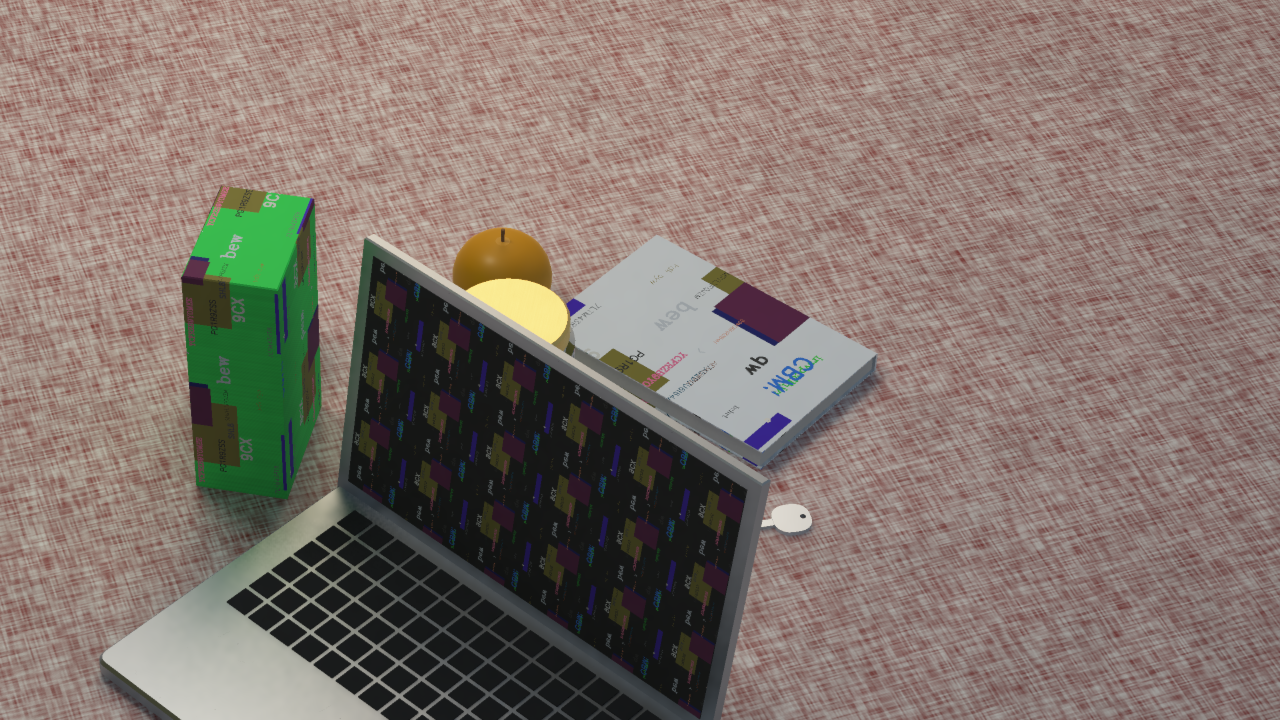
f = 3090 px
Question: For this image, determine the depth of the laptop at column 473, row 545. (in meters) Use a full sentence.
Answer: Looking through the camera, the laptop at column 473, row 545 is about 1.92 metres away.

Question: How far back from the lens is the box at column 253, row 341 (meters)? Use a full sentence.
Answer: The box at column 253, row 341 sits 1.90 metres from the camera.

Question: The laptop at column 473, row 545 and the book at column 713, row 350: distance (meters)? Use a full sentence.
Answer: Measured in 3D, the distance from the laptop at column 473, row 545 to the book at column 713, row 350 is 0.26 metres.

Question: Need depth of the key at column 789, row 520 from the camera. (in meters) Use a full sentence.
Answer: Measured from the camera, the key at column 789, row 520 is 1.99 metres away.

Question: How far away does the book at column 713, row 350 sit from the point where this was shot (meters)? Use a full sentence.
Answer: From the lens, the book at column 713, row 350 is about 2.09 metres away.

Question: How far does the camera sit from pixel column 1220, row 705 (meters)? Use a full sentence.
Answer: Looking through the camera, pixel column 1220, row 705 is about 1.89 metres away.

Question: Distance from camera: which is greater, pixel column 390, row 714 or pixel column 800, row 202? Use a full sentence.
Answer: Of pixel column 390, row 714 and pixel column 800, row 202, the one sitting further away is pixel column 800, row 202.

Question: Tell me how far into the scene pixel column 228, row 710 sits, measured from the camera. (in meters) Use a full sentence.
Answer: Seen from the camera, pixel column 228, row 710 lies at a depth of 1.84 metres.

